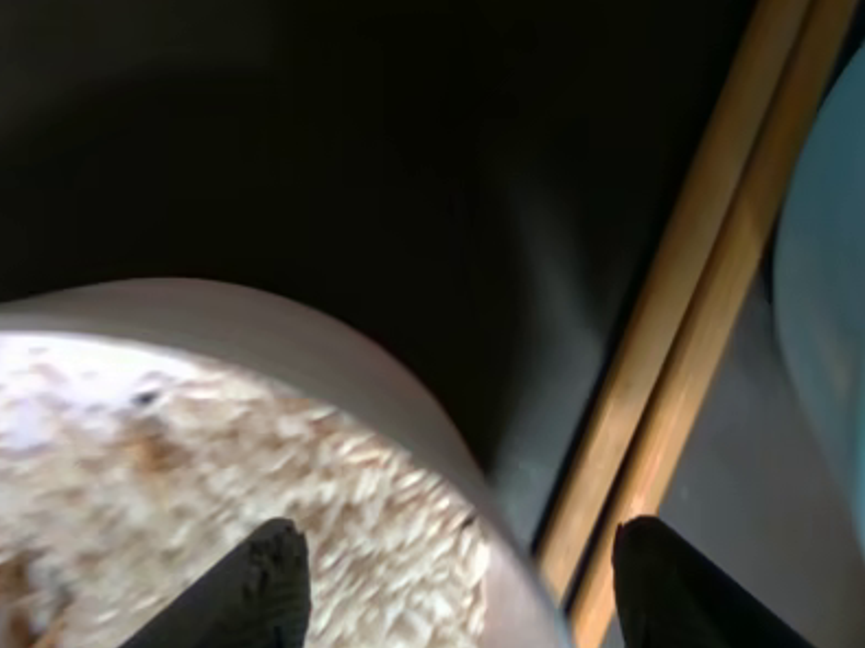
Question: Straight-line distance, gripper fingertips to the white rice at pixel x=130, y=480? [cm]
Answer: About 6.0 cm

